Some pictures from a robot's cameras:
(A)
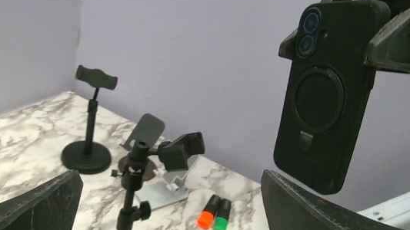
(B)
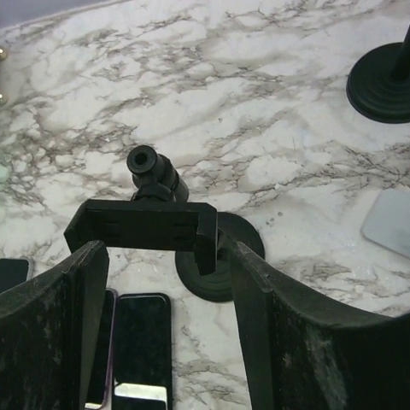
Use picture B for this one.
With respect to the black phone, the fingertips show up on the right side of the frame.
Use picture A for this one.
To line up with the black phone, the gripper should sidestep right.
